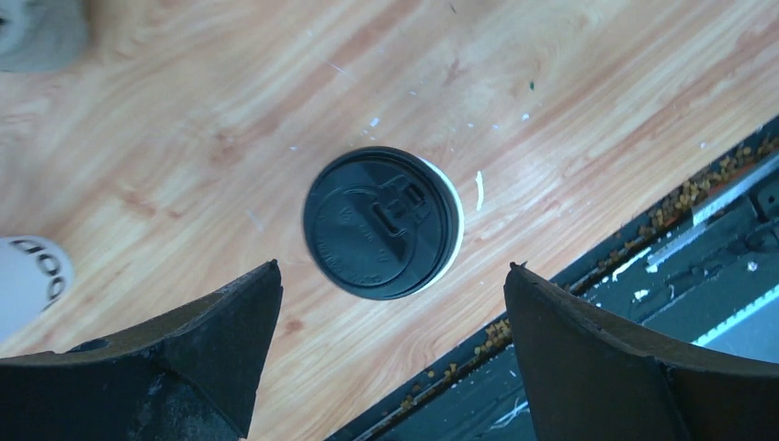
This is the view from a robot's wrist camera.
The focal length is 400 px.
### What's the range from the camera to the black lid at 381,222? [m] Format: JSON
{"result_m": 0.22}

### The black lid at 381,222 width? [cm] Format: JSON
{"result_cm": 9}

